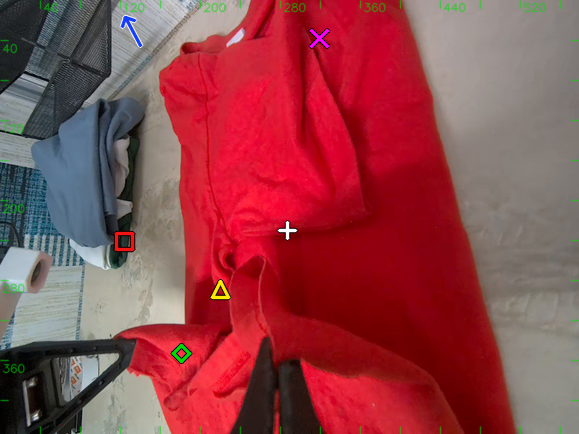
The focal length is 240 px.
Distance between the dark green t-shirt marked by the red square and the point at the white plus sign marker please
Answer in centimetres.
35
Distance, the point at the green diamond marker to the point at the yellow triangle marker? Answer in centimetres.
6
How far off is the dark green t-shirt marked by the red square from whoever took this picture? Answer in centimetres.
40
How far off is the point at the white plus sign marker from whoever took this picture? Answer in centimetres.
20
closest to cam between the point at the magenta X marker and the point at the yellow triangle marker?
point at the magenta X marker
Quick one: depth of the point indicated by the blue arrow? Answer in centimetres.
37
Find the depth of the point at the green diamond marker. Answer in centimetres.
20
